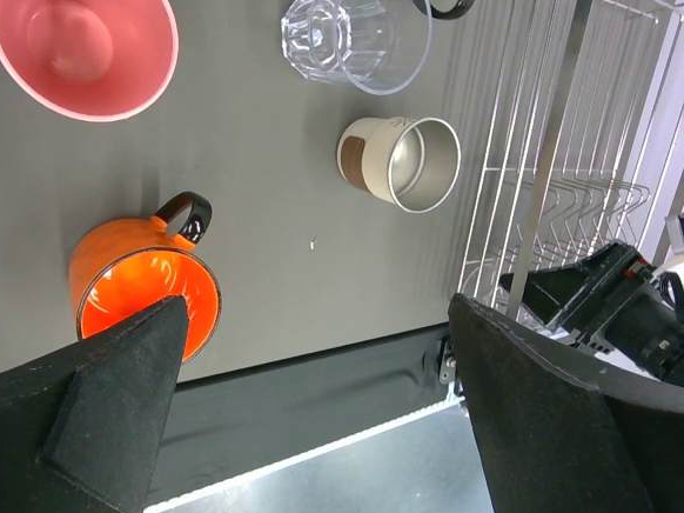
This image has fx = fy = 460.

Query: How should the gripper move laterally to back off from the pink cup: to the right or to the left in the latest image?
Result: right
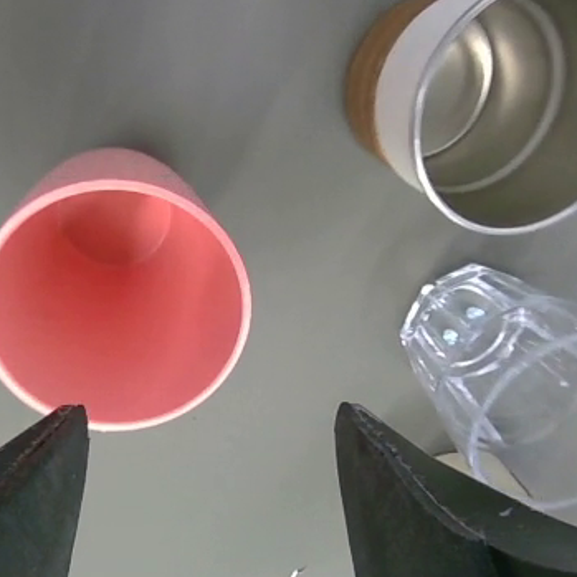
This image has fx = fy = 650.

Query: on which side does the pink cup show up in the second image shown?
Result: left
